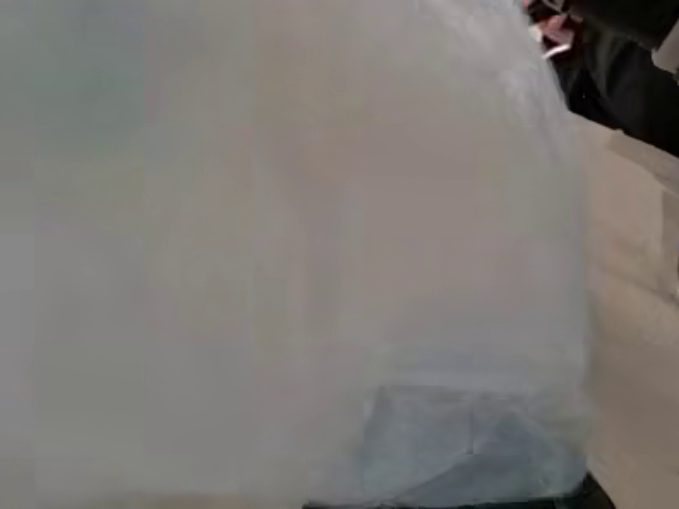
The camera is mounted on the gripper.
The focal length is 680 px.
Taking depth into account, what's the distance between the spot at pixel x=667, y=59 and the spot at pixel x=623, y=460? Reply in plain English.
The actual distance between the spot at pixel x=667, y=59 and the spot at pixel x=623, y=460 is close to 14.4 cm.
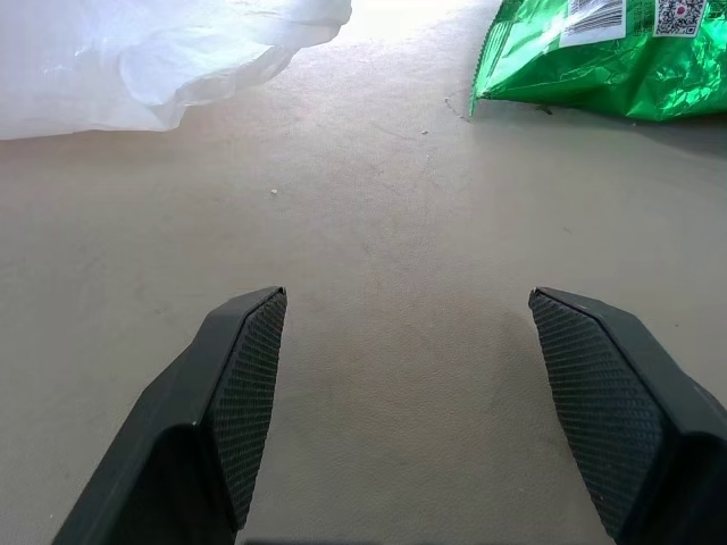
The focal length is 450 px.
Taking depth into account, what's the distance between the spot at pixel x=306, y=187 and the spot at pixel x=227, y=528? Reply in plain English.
The actual distance between the spot at pixel x=306, y=187 and the spot at pixel x=227, y=528 is close to 10.8 cm.
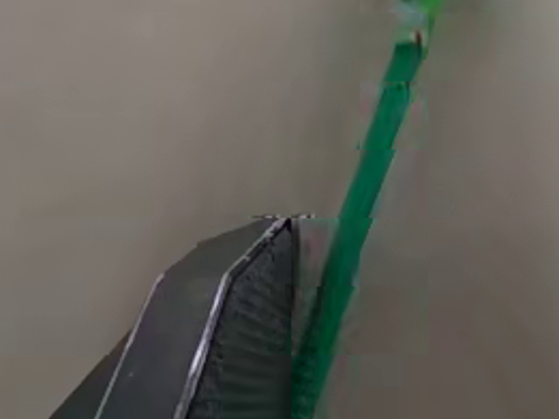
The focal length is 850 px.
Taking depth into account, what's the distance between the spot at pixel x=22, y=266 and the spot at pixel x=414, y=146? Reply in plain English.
The actual distance between the spot at pixel x=22, y=266 and the spot at pixel x=414, y=146 is close to 5.3 cm.
